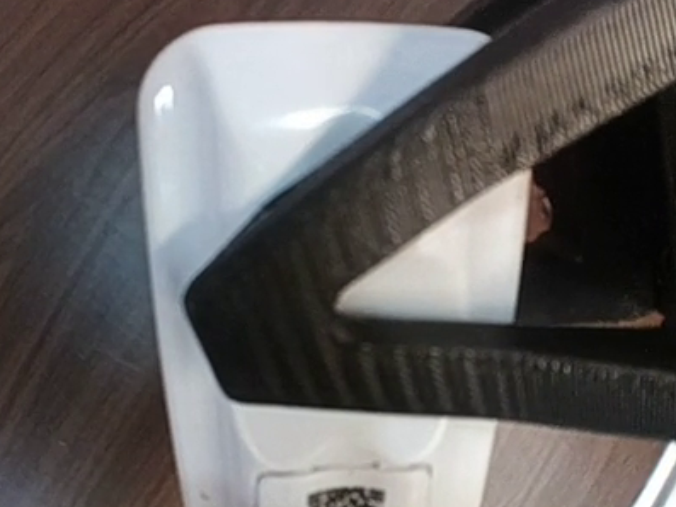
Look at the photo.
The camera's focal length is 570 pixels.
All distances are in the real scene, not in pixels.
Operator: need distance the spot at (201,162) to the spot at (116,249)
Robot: approx. 14 cm
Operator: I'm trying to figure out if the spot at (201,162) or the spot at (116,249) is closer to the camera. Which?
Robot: the spot at (201,162)
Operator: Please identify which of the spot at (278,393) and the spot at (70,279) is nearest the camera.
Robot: the spot at (278,393)
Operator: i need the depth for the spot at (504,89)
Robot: approx. 5 cm
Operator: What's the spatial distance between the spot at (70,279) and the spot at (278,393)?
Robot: approx. 15 cm
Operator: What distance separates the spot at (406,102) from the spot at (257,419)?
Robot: approx. 4 cm
